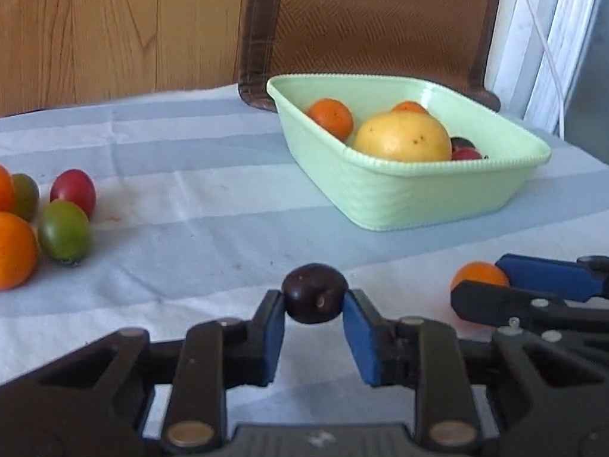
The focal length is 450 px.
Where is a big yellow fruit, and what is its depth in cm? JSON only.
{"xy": [400, 136], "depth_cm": 25.6}
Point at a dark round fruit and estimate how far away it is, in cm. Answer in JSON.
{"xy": [314, 289], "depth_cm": 14.7}
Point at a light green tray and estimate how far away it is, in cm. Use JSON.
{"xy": [381, 195], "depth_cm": 24.3}
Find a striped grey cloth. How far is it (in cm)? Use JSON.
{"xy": [205, 214], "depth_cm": 25.8}
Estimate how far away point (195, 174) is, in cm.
29.6
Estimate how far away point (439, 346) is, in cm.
9.1
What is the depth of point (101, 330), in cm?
17.0
